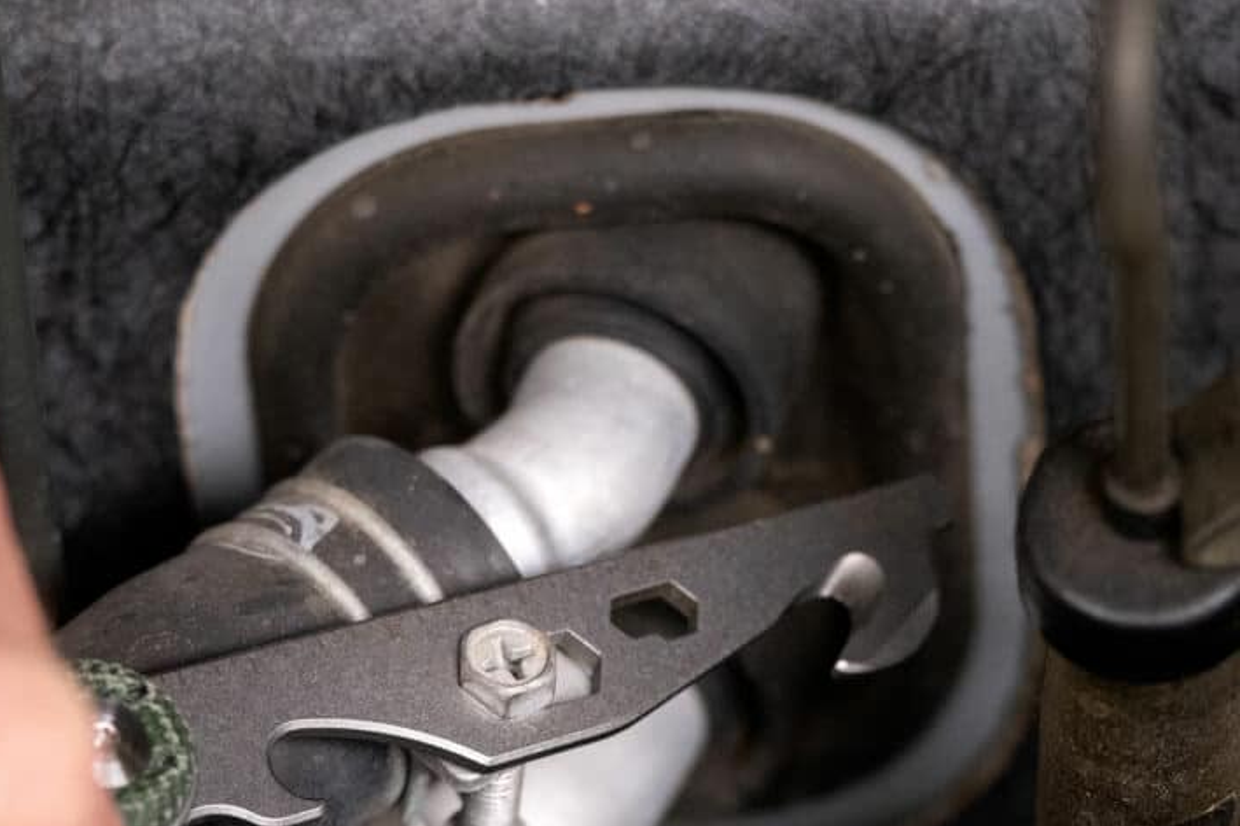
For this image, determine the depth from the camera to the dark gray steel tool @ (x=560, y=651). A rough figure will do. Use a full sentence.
The distance between the lens and the dark gray steel tool @ (x=560, y=651) is 37 cm.

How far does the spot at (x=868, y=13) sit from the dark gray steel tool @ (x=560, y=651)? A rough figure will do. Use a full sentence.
Measured in 3D, the distance from the dark gray steel tool @ (x=560, y=651) to the spot at (x=868, y=13) is 10 cm.

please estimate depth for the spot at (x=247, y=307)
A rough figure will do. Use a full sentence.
From the lens, the spot at (x=247, y=307) is about 43 cm away.

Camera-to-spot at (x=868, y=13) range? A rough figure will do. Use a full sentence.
By my estimate, the spot at (x=868, y=13) is 40 cm from the camera.

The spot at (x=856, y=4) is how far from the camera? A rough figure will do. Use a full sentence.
The z-distance from the camera to the spot at (x=856, y=4) is 40 cm.

